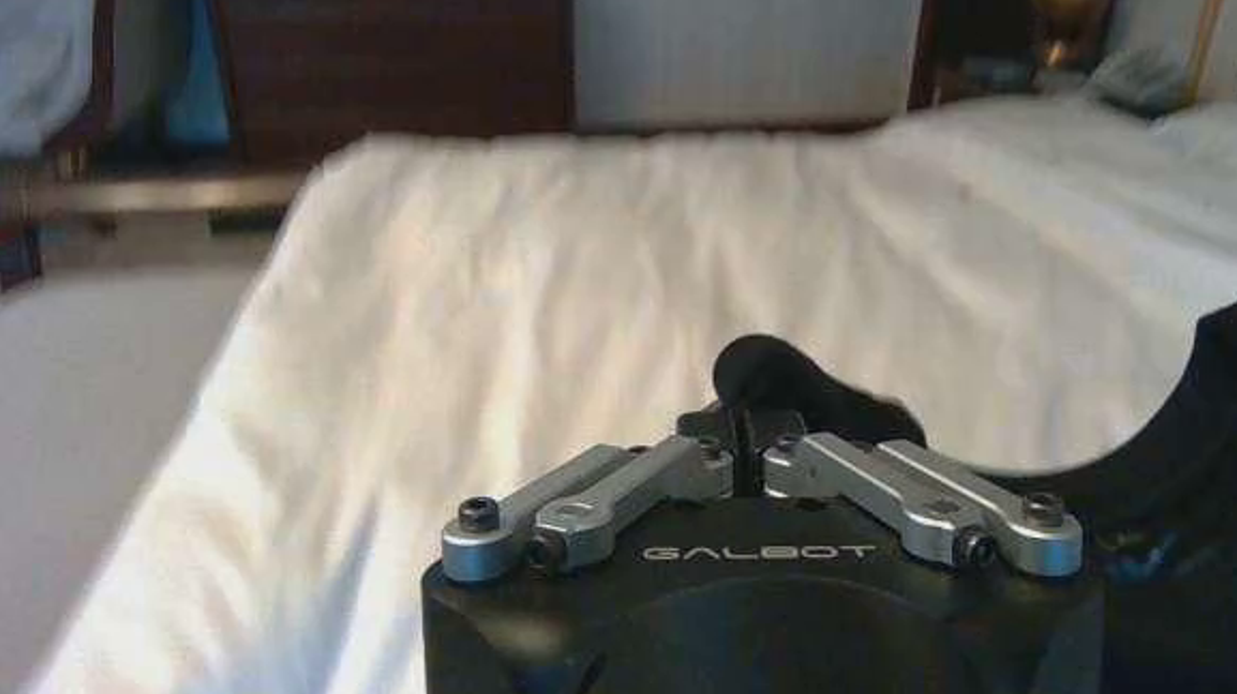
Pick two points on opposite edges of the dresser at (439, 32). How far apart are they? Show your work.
Actual span ≈ 111.8 cm
Opposite edges: (219, 56), (570, 18)
Span in pixels = √((570 - 219)² + (56 - 18)²) = 353 px
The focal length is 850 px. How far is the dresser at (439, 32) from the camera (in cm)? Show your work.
Depth = focal length · actual span / span in pixels = 850 · 111.8 / 353 = 269.2 cm
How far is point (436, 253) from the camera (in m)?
1.10
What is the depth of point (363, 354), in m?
0.85
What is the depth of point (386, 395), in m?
0.79
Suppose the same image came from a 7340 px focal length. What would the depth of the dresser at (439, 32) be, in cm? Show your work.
Depth = focal length · actual span / span in pixels = 7340 · 111.8 / 353 = 2324.7 cm
